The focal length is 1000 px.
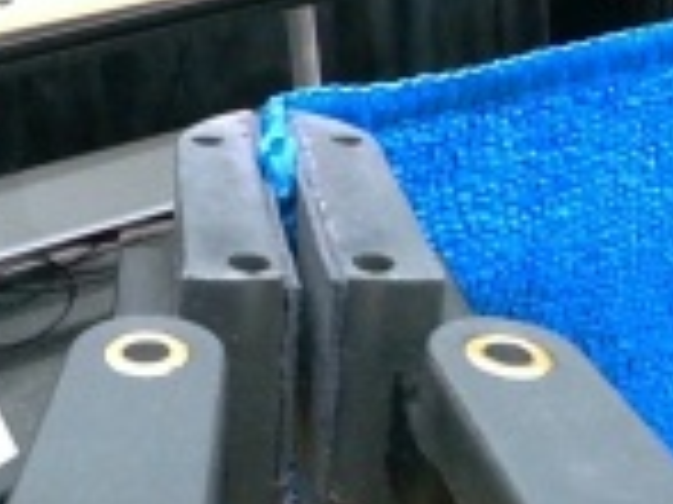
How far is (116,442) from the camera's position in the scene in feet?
0.206

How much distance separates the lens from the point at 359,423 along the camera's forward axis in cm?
8.4

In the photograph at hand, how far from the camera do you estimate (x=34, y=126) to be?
6.522 feet

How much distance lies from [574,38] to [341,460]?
157.7 centimetres

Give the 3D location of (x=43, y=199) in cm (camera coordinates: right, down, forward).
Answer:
(-51.1, -9.0, 168.2)

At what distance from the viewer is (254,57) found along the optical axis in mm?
2237

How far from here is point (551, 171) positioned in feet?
0.443

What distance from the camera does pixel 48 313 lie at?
6.472 ft

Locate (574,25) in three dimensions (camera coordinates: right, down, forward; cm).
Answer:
(35.8, -35.1, 157.4)

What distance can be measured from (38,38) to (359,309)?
1038 mm

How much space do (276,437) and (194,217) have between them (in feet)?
0.067

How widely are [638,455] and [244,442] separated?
3.2cm

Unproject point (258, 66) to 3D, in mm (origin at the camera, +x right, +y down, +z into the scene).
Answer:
(-181, -425, 2254)

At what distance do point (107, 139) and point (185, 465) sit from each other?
6.917 feet

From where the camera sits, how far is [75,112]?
203.2cm

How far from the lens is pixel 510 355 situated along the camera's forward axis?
7.8cm

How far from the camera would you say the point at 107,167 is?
5.654 feet
